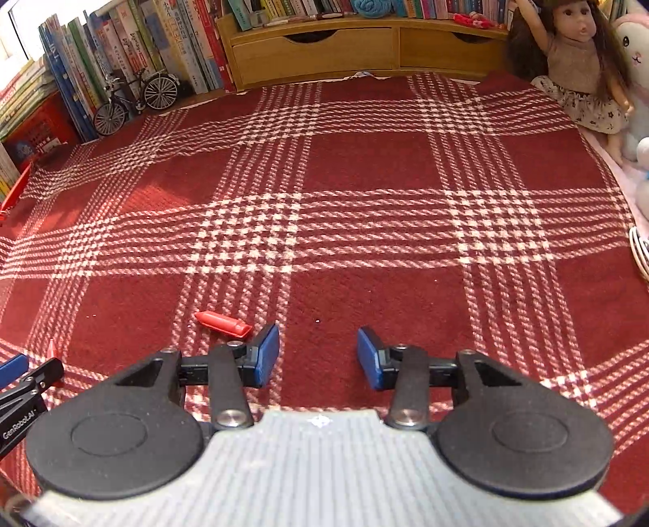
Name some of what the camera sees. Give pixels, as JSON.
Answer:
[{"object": "doll", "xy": [580, 65]}, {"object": "white cable", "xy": [639, 251]}]

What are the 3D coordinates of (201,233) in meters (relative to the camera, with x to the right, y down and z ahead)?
(-0.099, -0.020, 0.237)

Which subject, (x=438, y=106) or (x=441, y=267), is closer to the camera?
(x=441, y=267)

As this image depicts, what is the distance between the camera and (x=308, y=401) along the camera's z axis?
15.7 cm

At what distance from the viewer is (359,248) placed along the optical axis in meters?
0.209

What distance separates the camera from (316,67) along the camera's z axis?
381mm

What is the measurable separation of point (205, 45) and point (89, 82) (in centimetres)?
24.2

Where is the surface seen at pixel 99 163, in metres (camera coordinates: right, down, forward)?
(-0.337, -0.144, 0.353)

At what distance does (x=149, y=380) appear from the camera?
0.238ft

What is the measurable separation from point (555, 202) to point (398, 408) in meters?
0.255

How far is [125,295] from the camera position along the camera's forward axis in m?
0.212

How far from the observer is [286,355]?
17.4 cm

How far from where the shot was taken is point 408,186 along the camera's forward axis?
237 mm

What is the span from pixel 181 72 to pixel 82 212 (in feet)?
0.983

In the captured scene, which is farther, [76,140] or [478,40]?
[76,140]

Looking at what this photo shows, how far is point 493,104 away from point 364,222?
9.69 inches

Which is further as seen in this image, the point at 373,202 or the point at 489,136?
the point at 489,136

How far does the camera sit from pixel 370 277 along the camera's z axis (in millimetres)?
196
